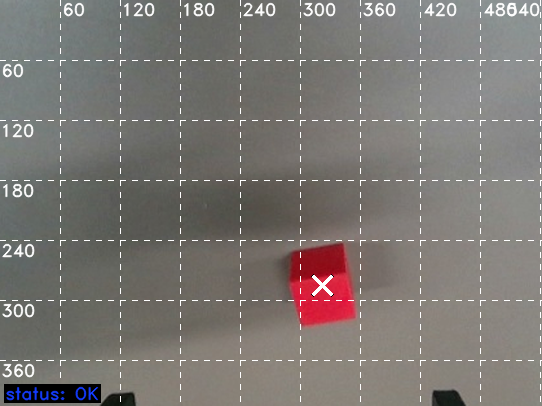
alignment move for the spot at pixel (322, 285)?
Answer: 1.5 cm right, then 0.4 cm up
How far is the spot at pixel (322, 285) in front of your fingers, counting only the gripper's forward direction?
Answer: 13.4 cm
